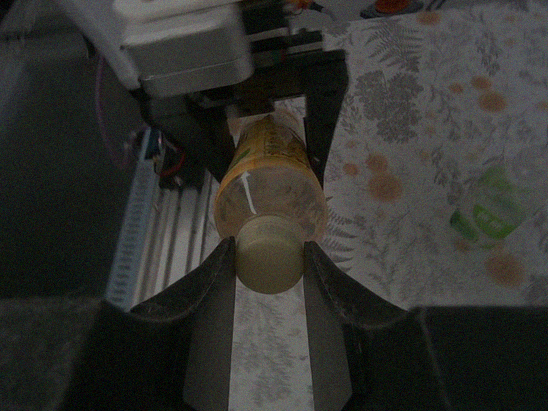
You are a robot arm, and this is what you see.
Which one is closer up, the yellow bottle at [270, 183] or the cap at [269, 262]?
the cap
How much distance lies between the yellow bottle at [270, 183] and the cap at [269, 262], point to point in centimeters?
6.7 centimeters
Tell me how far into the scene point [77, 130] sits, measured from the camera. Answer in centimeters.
62.2 centimeters
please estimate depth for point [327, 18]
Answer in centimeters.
70.4 centimeters
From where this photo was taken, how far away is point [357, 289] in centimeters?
9.2 centimeters
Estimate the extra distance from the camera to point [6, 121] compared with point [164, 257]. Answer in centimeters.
19.0 centimeters
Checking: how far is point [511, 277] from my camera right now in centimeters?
39.2 centimeters
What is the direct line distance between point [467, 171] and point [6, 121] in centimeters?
83.6 centimeters
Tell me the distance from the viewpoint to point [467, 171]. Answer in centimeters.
46.1 centimeters
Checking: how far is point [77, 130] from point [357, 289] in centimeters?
67.8 centimeters
